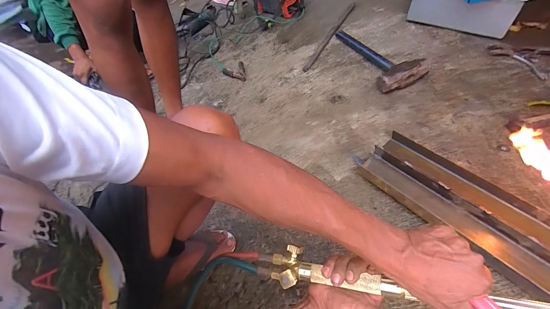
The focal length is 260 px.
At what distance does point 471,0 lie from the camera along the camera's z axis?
0.813 metres

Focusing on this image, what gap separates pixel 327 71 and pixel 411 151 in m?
0.459

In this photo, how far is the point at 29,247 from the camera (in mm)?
188

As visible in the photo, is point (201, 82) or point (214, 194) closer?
point (214, 194)

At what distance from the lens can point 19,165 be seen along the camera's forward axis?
17.8cm

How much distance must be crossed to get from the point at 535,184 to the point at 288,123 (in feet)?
2.045

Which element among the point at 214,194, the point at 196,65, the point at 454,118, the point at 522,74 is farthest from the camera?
the point at 196,65

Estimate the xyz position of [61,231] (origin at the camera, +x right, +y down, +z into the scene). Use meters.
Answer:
(-0.192, 0.069, 0.228)

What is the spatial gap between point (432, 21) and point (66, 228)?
1222mm

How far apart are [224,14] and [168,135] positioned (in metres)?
1.379

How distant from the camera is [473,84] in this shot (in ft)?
2.516

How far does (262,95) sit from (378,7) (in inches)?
26.40

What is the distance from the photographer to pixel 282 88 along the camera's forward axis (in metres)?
0.959

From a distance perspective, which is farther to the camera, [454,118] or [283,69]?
[283,69]

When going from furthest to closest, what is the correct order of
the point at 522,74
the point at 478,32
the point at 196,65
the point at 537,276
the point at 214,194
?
the point at 196,65 → the point at 478,32 → the point at 522,74 → the point at 537,276 → the point at 214,194

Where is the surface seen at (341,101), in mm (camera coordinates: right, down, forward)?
(222, -176, 848)

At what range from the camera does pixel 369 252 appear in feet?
0.957

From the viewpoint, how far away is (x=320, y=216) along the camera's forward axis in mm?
287

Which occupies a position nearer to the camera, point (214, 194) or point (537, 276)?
point (214, 194)

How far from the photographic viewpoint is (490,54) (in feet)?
2.756

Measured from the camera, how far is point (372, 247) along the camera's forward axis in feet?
0.957

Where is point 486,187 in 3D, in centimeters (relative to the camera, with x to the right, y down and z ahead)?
(45.1, 7.1, 54.3)

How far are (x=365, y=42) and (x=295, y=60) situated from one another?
276 millimetres
